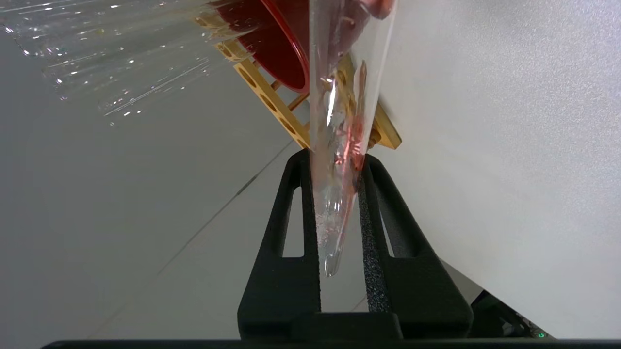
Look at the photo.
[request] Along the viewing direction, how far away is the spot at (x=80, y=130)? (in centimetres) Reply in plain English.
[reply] The camera is separated from the spot at (x=80, y=130) by 44.2 cm.
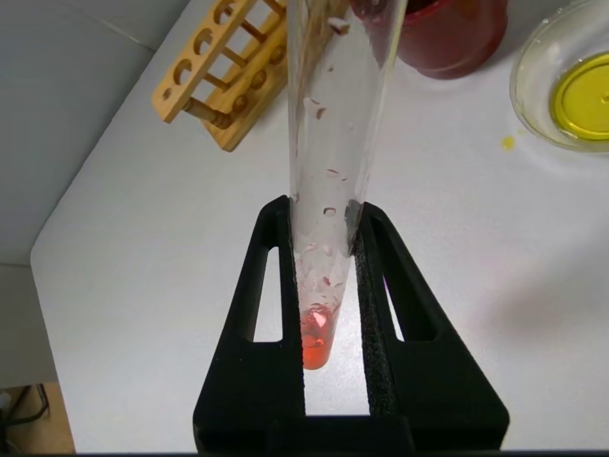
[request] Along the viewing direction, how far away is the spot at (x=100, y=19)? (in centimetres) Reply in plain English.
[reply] The camera is separated from the spot at (x=100, y=19) by 49.1 cm.
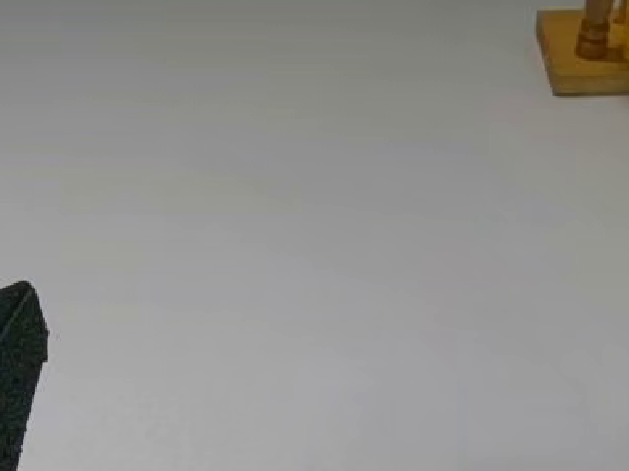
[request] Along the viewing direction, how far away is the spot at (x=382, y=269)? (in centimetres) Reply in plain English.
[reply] The camera is separated from the spot at (x=382, y=269) by 43.2 cm.
